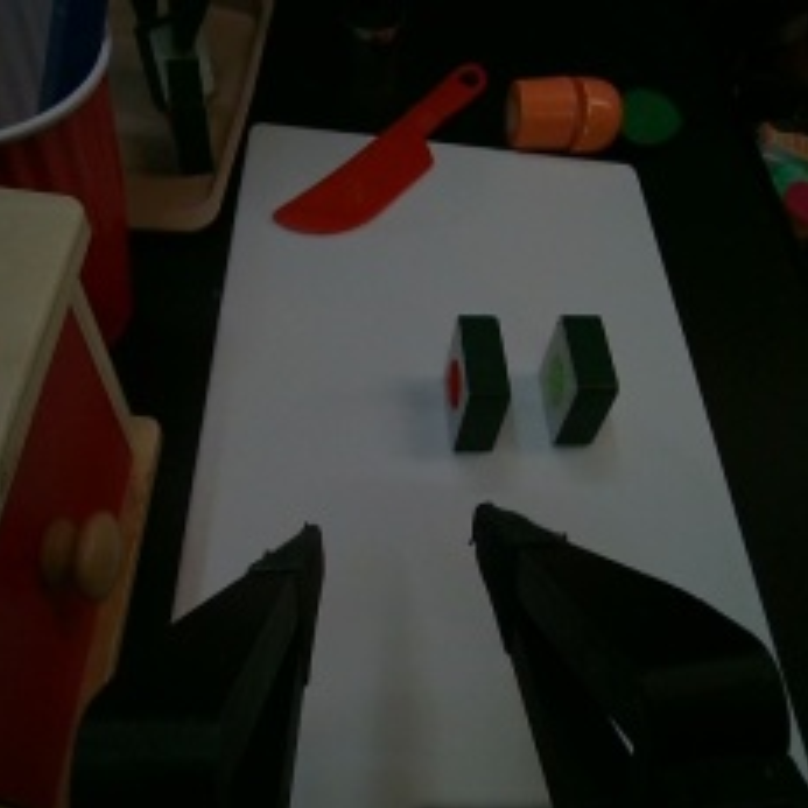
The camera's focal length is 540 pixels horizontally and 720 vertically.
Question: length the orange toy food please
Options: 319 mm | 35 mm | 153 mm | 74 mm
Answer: 74 mm

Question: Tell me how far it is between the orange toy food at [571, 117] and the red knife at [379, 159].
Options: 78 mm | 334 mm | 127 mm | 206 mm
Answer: 127 mm

